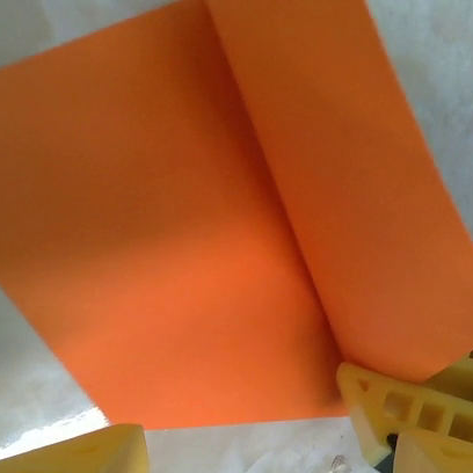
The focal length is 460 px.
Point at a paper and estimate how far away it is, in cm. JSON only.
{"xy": [160, 255], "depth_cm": 13.4}
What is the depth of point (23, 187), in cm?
10.6
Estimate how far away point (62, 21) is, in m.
0.106
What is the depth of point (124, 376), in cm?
13.2
